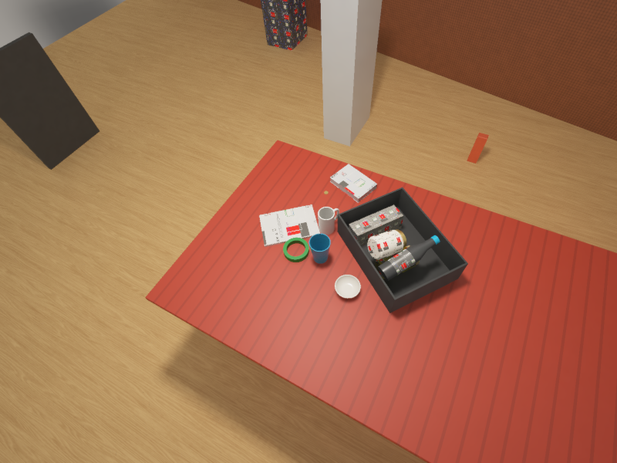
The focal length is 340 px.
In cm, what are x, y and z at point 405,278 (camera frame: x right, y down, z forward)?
(36.7, 17.7, 130.8)

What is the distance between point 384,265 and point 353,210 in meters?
0.28

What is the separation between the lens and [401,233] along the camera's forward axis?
4.095 ft

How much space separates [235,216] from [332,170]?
50.7 cm

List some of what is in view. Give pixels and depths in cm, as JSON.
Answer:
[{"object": "bottle", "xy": [406, 258], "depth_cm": 118.9}, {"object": "mug", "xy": [327, 224], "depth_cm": 137.8}, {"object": "book", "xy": [353, 183], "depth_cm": 155.7}]

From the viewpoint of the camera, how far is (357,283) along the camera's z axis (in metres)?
1.29

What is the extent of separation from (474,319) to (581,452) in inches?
17.16

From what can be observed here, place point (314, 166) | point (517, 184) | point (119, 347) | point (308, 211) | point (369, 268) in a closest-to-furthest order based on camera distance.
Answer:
point (369, 268) < point (308, 211) < point (314, 166) < point (119, 347) < point (517, 184)

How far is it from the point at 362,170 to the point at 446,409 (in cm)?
103.2

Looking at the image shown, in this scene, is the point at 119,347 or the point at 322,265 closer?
the point at 322,265

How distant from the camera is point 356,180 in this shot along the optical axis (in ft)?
5.13

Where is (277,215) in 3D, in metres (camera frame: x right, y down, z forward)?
(-0.136, -0.069, 1.499)

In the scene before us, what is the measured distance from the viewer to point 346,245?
4.587ft

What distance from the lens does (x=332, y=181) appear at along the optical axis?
1598 mm

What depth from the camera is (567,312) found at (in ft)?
3.95

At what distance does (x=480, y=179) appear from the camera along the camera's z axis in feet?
8.38

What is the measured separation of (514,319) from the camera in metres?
1.20

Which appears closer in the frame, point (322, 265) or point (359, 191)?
point (322, 265)
